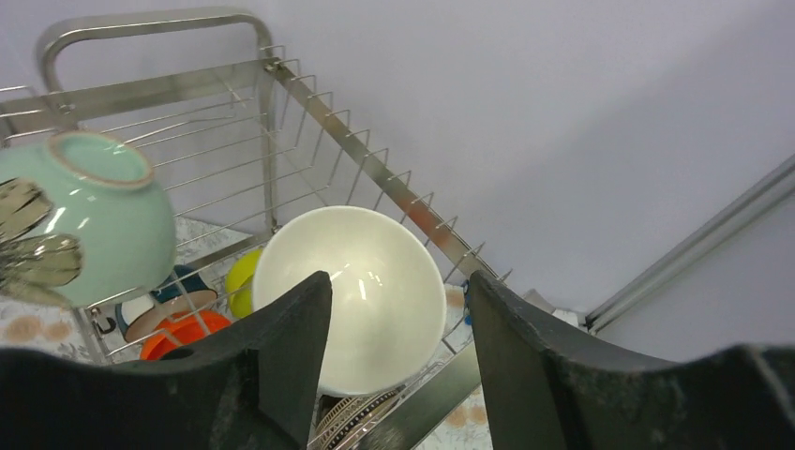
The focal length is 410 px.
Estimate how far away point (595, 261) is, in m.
0.685
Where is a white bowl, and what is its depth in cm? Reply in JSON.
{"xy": [346, 241], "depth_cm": 27.8}
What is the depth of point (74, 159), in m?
0.219
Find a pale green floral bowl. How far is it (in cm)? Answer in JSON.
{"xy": [86, 215], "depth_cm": 21.3}
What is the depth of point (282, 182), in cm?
60.6
